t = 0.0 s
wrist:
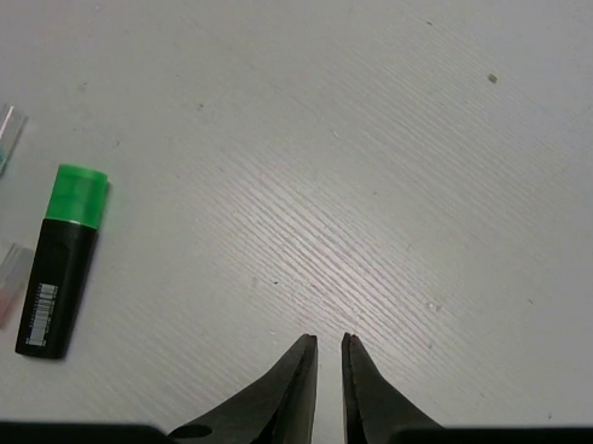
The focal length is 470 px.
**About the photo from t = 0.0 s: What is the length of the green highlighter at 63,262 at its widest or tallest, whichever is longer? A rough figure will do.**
Around 105 millimetres

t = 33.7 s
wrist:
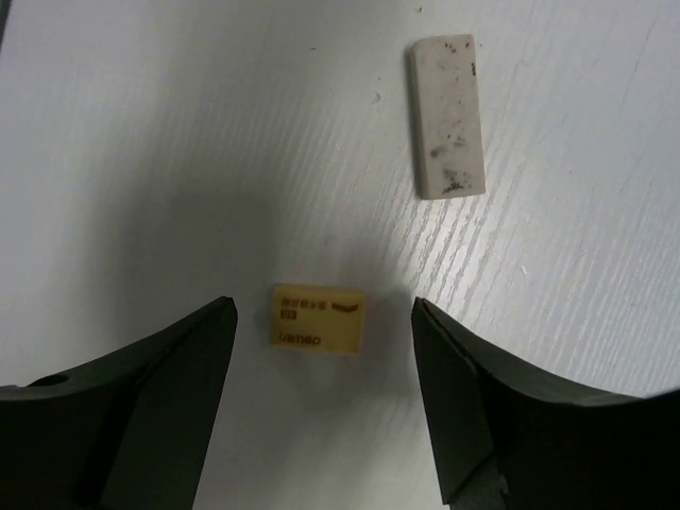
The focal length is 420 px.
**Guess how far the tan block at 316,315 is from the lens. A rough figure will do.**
Around 148 millimetres

